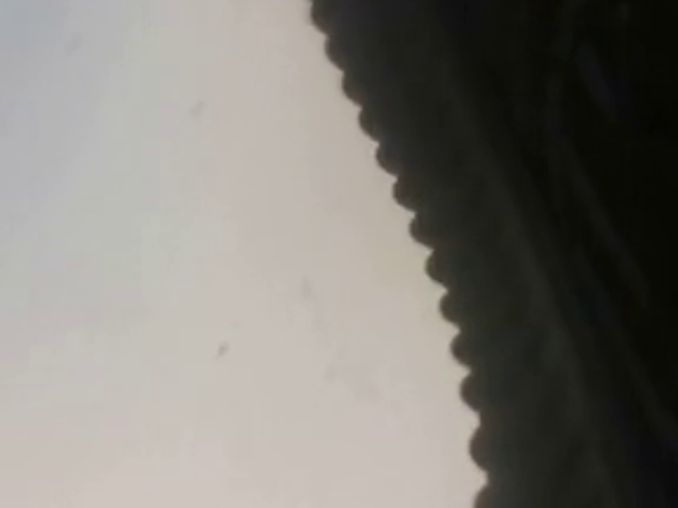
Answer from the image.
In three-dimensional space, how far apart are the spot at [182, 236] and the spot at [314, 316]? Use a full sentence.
The straight-line distance between the spot at [182, 236] and the spot at [314, 316] is 35 mm.
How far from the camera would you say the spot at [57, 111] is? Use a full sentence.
The camera is separated from the spot at [57, 111] by 309 mm.
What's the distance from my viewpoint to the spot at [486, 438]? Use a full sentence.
The scene depth at the spot at [486, 438] is 336 mm.
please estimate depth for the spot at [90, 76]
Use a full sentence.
From the lens, the spot at [90, 76] is about 312 mm away.
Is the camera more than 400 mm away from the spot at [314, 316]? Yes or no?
No
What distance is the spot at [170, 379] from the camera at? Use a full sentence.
Looking through the camera, the spot at [170, 379] is about 313 mm away.
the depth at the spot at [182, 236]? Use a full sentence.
The spot at [182, 236] has a depth from the camera of 316 mm.
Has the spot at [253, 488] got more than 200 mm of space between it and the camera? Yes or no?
Yes
